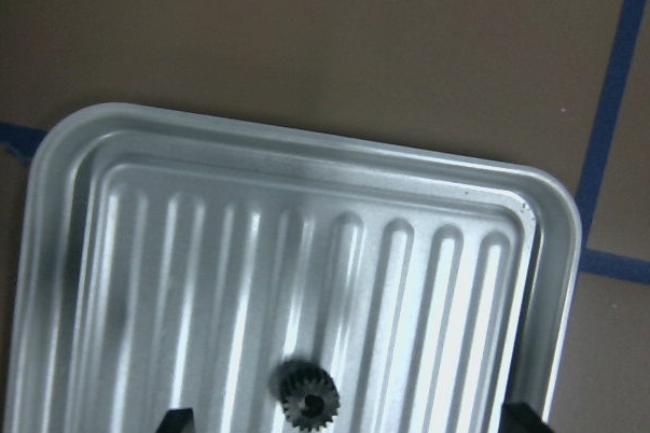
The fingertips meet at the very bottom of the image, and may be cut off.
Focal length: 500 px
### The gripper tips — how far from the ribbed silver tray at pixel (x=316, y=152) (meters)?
~0.091 meters

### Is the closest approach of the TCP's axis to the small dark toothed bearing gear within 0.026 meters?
yes

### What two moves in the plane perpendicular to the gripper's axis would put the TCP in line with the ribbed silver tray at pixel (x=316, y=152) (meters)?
left 0.009 meters, up 0.085 meters

